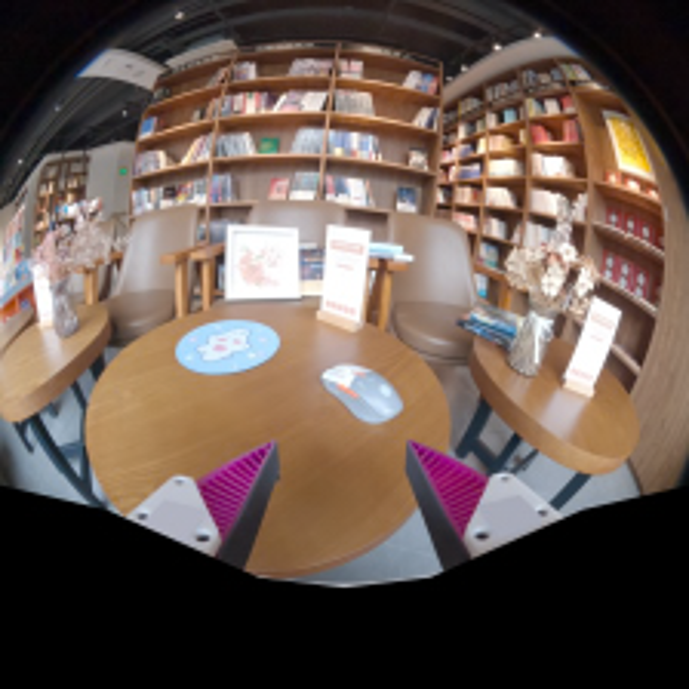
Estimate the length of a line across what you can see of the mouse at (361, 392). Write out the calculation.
Physical size ≈ 5.9 cm
Endpoints: (348, 406), (379, 375)
Size in pixels = √((379 - 348)² + (406 - 375)²) = 44 px
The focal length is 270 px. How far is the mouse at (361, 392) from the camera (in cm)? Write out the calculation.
Depth = focal length × physical size / size in pixels = 270 × 5.9 / 44 = 36.2 cm
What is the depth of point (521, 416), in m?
0.386
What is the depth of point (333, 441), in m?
0.307
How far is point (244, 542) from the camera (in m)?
0.077
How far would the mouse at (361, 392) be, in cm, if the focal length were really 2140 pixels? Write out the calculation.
Depth = focal length × physical size / size in pixels = 2140 × 5.9 / 44 = 287.0 cm
